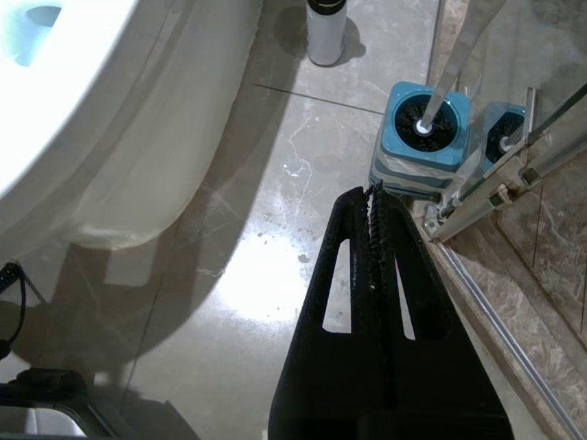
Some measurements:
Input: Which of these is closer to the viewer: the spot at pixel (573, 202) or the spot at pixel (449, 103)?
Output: the spot at pixel (449, 103)
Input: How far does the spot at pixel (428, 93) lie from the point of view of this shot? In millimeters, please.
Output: 532mm
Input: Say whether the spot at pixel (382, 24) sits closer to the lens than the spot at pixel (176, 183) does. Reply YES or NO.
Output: NO
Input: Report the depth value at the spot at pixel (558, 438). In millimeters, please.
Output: 529mm
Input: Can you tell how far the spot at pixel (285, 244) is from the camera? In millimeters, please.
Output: 641mm
